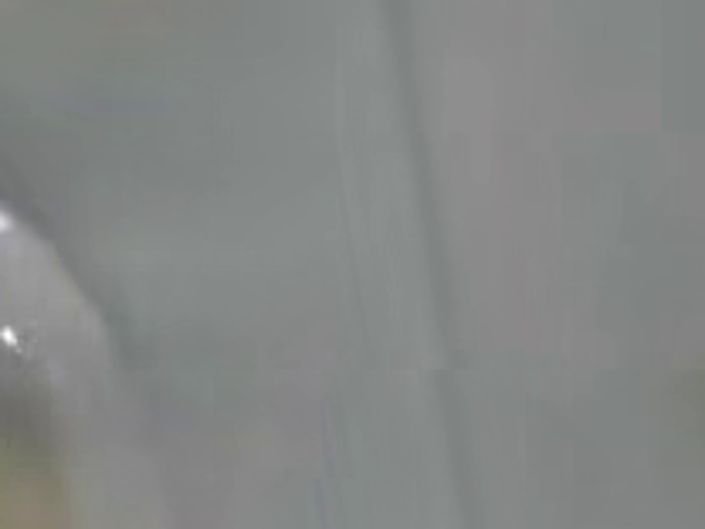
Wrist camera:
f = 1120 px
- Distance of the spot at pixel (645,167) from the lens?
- 0.504 metres.
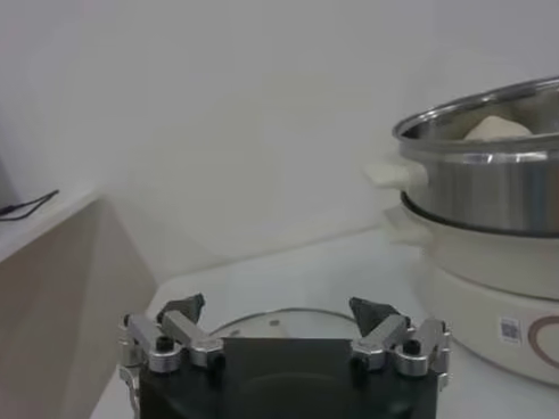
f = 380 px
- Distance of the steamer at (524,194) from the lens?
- 0.263 metres.
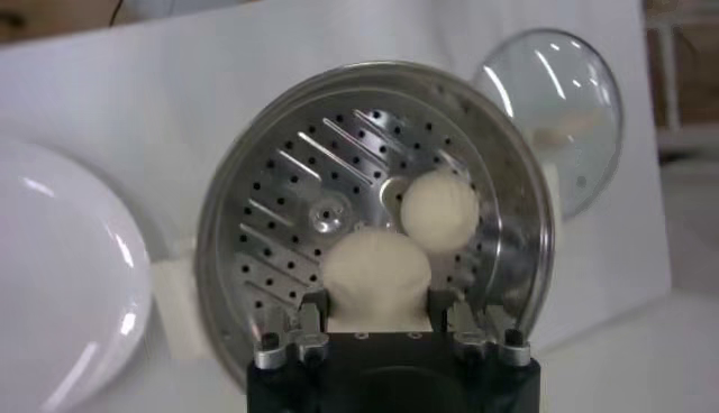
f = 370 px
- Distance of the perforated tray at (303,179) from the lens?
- 0.338 metres.
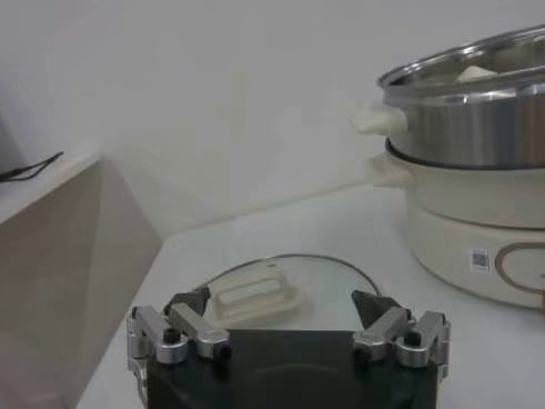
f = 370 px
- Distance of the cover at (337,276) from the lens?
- 0.465 metres.
